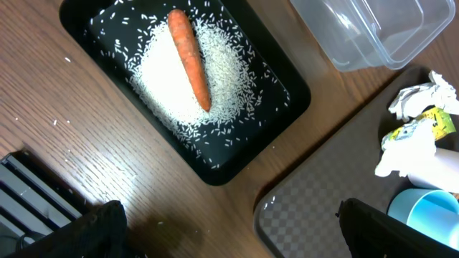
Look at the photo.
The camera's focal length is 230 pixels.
1. Could you work out the 3D offset from the gripper's fingertips to the carrot? Three numbers please, in m, along the camera axes: x right, y up, z forward.
(-0.060, 0.155, 0.185)
